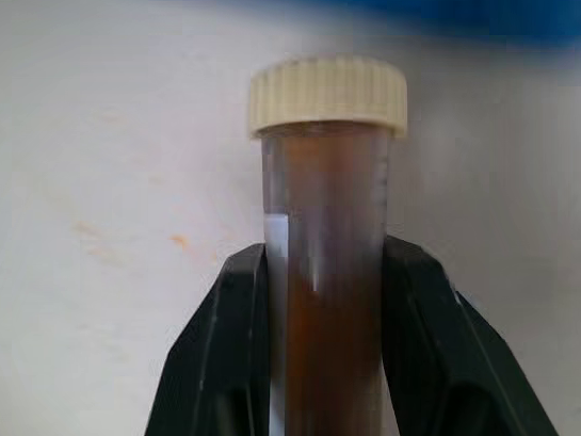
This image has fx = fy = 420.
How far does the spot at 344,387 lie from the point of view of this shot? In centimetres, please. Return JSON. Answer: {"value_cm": 7.8}
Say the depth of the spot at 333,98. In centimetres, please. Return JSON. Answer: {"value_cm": 7.3}
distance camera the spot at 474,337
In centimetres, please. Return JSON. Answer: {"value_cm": 6.3}
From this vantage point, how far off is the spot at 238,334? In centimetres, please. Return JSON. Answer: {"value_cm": 6.5}
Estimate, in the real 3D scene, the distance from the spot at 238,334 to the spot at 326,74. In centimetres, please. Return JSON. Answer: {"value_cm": 4.6}
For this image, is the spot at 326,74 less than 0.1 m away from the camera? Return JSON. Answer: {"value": true}
